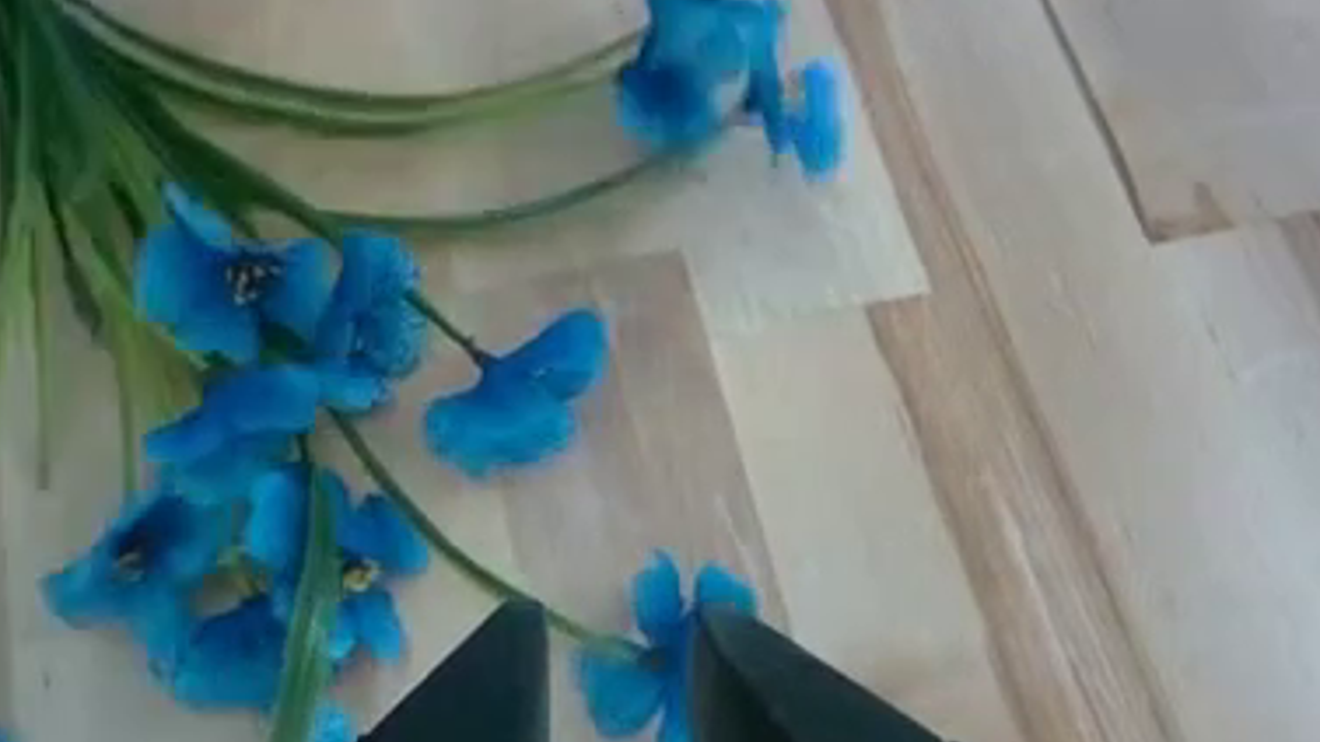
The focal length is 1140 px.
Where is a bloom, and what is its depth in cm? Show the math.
Pixel: (495, 425)
Edges: (429, 444), (604, 363)
Apparent size = √((604 − 429)² + (444 − 363)²) = 193 px
Physical size ≈ 3.5 cm
Depth = focal length × physical size ÷ apparent size = 1140 × 3.5 ÷ 193 = 20.7 cm
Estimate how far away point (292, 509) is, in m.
0.194
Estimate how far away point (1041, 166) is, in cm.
22.2
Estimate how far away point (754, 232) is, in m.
0.220
